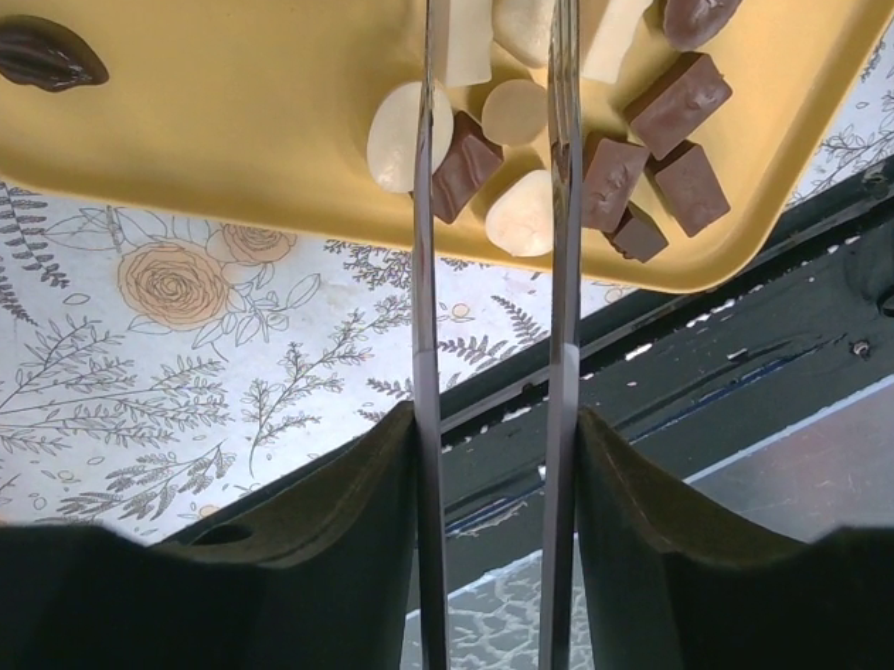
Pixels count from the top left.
Suppose the arm on whichever side of the frame is closer handles the yellow tray @ (220, 132). Is that the left-side arm? Answer: Yes.
Is a small rightward camera yaw a good way to centre the yellow tray @ (220, 132)? Answer: No.
